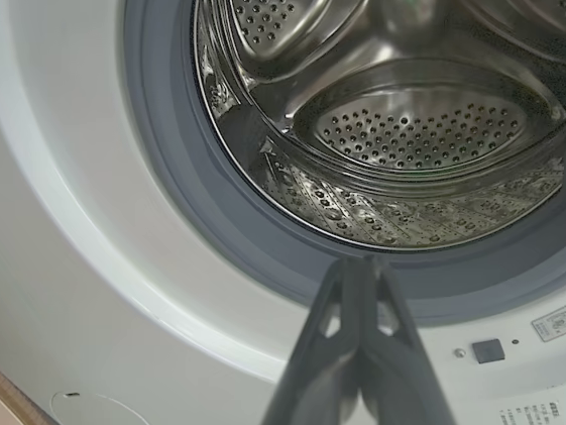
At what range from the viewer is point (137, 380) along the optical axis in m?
0.470

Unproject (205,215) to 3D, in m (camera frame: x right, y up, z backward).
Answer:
(-0.055, -0.003, -0.372)

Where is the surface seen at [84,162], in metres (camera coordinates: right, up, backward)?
(-0.137, 0.034, -0.375)

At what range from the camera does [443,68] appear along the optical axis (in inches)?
25.17

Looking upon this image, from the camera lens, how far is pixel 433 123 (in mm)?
689

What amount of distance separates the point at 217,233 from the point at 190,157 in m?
0.058

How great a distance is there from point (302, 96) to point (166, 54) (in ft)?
1.359

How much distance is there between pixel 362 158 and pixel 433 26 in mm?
212

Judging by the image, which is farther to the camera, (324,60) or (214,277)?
(324,60)

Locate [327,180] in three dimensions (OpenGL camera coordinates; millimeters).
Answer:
(65, 47, -730)

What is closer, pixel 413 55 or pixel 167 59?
pixel 167 59

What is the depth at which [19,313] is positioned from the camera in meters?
0.455

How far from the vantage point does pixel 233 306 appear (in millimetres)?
416

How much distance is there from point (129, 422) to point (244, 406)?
0.136 metres

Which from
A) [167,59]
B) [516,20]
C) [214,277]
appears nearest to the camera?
[167,59]

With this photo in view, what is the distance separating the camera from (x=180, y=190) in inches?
14.40

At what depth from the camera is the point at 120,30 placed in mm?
319

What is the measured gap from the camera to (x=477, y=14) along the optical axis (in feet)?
1.938

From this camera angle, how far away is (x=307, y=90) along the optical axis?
0.709 m

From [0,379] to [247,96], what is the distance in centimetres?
46.4

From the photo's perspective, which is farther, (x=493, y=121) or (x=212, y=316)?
(x=493, y=121)

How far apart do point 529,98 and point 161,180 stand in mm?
506

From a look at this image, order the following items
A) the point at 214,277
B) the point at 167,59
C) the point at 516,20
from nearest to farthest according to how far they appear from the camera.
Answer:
the point at 167,59, the point at 214,277, the point at 516,20
